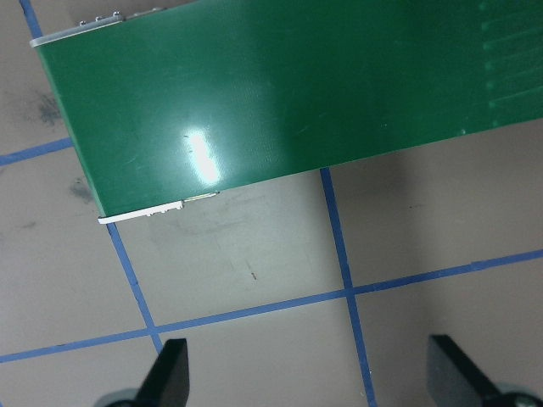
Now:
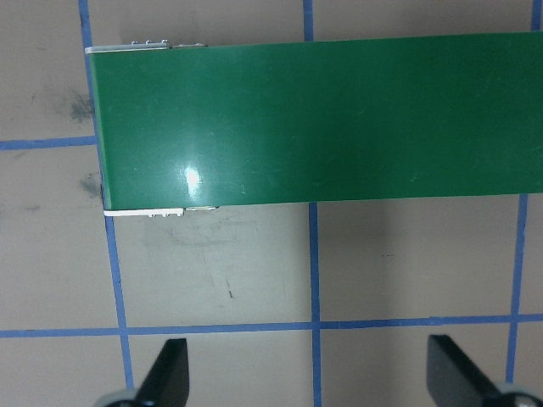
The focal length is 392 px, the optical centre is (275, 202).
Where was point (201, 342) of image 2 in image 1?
[234, 328]
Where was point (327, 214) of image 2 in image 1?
[341, 174]
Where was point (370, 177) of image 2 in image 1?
[383, 126]
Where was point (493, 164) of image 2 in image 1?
[527, 83]
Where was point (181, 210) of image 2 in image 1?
[179, 203]
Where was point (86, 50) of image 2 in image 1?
[32, 43]
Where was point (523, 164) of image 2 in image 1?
out of view
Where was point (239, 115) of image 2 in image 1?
[220, 84]
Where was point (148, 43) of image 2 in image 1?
[98, 20]
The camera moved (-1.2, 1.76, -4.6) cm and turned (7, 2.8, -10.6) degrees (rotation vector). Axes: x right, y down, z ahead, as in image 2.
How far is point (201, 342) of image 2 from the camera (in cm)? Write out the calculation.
In image 1: (234, 328)
Lens distortion: small
Without the rotation = (234, 328) rotated by (-7, -2.8, 10.6) degrees = (184, 372)
Shift in y = 372 − 342 = 30 px
Pixels from centre = 372 − 202 = 170 px
Depth = (focal length × move down − pixels from centre × move ahead) ÷ shift = (392 × 1.76 − 170 × (-4.6)) ÷ 30 = (689.92 − (-782)) ÷ 30 = 1471.92 ÷ 30 = 49.1 cm
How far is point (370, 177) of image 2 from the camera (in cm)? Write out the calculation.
In image 1: (383, 126)
Lens distortion: small
Without the rotation = (383, 126) rotated by (-7, -2.8, 10.6) degrees = (369, 194)
Shift in y = 194 − 177 = 17 px
Pixels from centre = 194 − 202 = -8 px
Depth = (focal length × move down − pixels from centre × move ahead) ÷ shift = (392 × 1.76 − (-8) × (-4.6)) ÷ 17 = (689.92 − 36.8) ÷ 17 = 653.12 ÷ 17 = 38.4 cm
